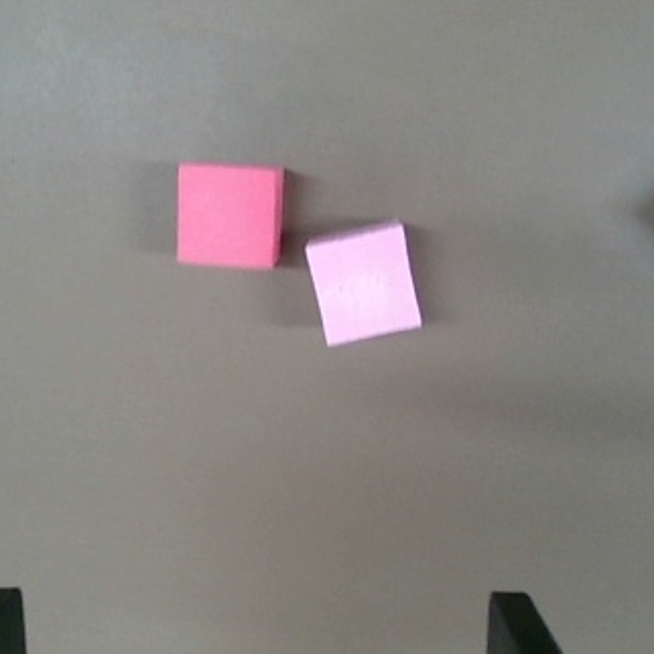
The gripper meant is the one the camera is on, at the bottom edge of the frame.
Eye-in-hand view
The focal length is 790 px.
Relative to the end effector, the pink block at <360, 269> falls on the right.
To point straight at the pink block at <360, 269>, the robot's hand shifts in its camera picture up.
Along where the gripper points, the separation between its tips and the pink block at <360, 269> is 12.8 inches.
